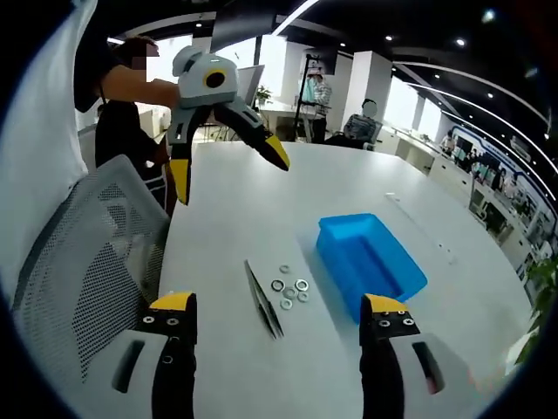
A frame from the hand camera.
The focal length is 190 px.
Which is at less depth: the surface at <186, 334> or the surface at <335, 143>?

The surface at <186, 334> is the nearer one.

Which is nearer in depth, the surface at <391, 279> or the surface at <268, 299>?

The surface at <268, 299> is nearer.

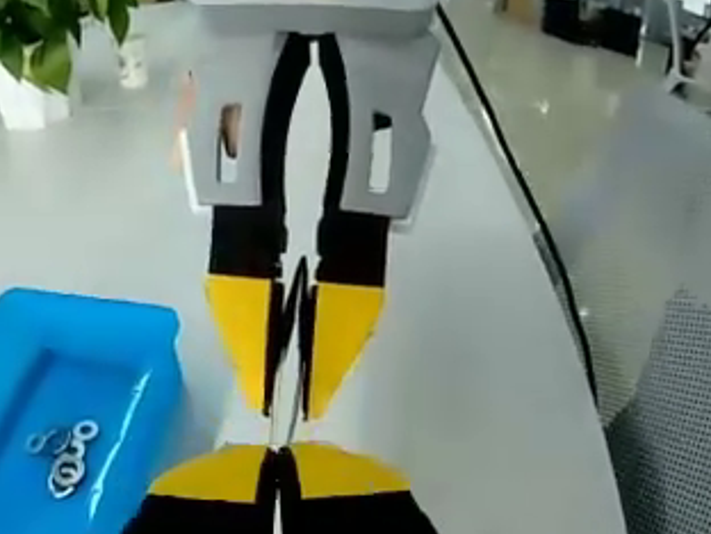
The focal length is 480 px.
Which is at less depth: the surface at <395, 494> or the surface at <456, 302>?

The surface at <395, 494> is the nearer one.

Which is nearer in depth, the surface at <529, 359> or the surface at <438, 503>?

The surface at <438, 503> is nearer.

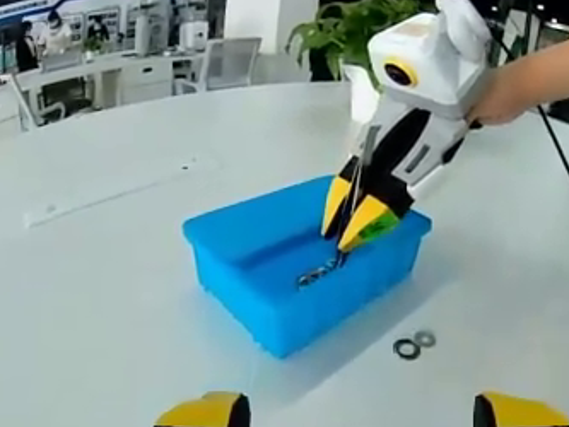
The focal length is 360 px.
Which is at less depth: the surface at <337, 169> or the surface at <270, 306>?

The surface at <270, 306> is the nearer one.

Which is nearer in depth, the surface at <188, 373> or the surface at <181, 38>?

The surface at <188, 373> is nearer.

